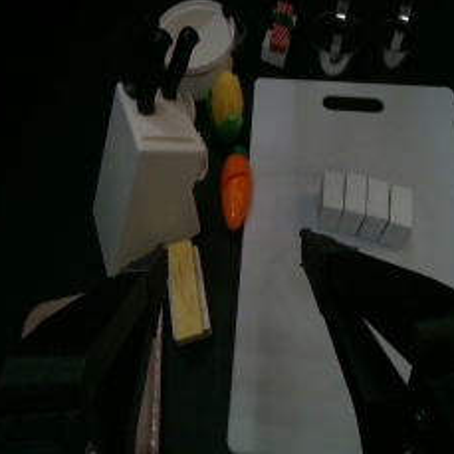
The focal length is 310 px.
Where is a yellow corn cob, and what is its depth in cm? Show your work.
Pixel: (227, 98)
Edge pixels: (209, 108), (242, 108)
Apparent size = 242 - 209 = 33 px
Actual size ≈ 4.2 cm
Distance from the camera = focal length × actual size / apparent size = 310 × 4.2 / 33 = 39.5 cm
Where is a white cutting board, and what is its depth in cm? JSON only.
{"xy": [288, 185], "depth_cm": 37.3}
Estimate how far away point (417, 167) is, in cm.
37.4
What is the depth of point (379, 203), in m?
0.304
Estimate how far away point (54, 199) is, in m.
0.388
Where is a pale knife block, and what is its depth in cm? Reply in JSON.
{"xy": [139, 181], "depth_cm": 26.2}
